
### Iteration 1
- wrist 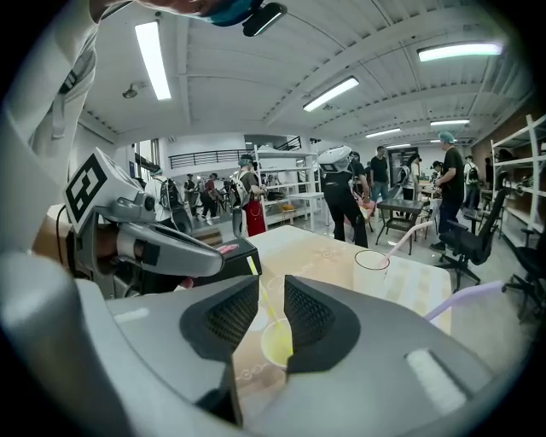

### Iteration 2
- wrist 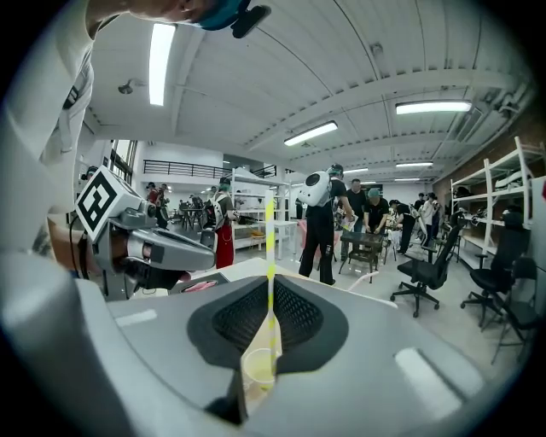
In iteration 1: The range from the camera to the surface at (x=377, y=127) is 11.4 feet.
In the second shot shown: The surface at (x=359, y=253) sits 6.3 feet from the camera.
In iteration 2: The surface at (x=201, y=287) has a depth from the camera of 1.1 feet.
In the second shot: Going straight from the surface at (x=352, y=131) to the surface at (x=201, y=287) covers 12.4 feet.
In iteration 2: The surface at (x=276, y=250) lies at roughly 10.6 feet from the camera.
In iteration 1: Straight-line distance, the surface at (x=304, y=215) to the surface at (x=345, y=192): 7.7 feet.
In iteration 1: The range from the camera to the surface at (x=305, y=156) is 13.0 feet.
